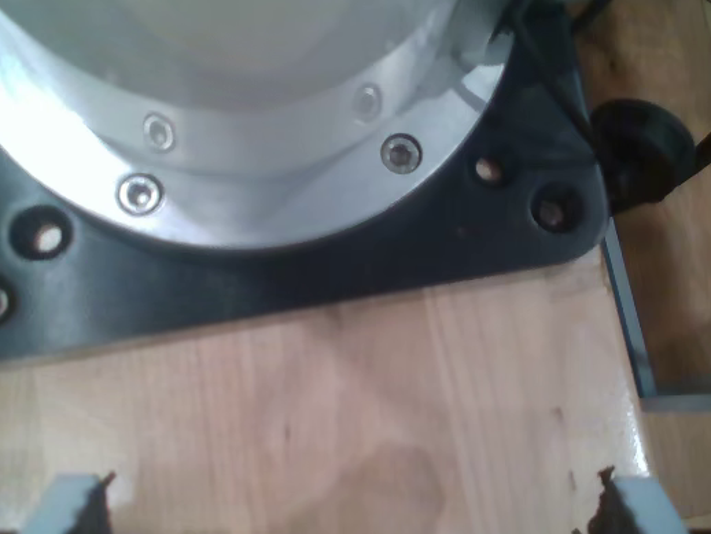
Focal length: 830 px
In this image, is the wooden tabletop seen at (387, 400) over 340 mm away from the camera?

No

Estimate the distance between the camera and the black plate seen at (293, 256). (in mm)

Approx. 167 mm

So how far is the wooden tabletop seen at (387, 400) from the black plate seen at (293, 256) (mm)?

Approx. 40 mm

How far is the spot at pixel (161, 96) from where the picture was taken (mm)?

Approx. 106 mm

